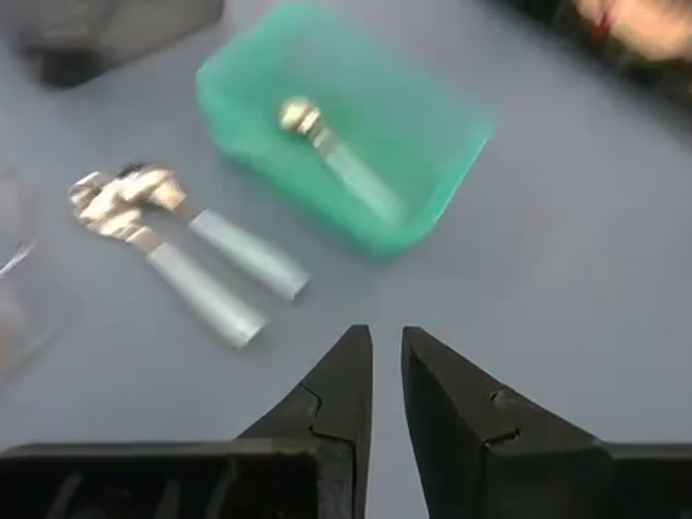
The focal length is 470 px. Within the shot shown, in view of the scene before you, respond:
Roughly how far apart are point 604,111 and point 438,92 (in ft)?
0.85

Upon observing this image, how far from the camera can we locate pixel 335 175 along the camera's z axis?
374 millimetres

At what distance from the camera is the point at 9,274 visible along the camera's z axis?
284 millimetres

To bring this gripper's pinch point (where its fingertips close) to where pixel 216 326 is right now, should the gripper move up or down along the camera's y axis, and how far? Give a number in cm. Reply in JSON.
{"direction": "down", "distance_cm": 2.3}

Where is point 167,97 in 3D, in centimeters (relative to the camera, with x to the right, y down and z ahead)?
(-14.1, -12.8, 36.9)

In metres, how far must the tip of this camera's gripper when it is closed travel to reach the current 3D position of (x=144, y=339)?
0.23

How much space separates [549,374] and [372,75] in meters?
0.27

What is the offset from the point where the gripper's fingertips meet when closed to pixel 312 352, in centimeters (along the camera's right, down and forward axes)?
(-3.2, 4.2, 20.1)

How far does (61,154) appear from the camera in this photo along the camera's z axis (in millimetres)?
326

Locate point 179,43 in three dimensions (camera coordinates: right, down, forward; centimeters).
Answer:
(-14.2, -18.3, 39.5)

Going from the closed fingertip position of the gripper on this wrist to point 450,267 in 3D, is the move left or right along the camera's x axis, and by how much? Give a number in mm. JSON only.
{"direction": "right", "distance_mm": 72}

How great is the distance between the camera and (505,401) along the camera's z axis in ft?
0.23

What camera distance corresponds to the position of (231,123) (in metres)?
0.32

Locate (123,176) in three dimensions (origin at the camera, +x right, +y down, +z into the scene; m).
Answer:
(-0.158, -0.059, 0.329)

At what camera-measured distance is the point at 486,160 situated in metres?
0.42

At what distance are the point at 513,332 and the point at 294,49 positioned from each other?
0.28 m

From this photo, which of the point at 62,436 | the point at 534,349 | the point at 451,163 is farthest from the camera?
the point at 451,163

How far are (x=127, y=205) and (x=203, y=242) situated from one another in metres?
0.06

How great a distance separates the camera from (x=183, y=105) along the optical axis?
1.211ft

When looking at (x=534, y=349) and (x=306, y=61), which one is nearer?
(x=534, y=349)

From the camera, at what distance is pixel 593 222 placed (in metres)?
0.42

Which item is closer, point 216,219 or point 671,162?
point 216,219

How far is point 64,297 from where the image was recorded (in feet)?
0.94

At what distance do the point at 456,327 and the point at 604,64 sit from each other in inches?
15.46

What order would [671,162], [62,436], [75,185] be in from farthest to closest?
[671,162] > [75,185] > [62,436]

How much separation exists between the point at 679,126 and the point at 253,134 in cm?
48.8
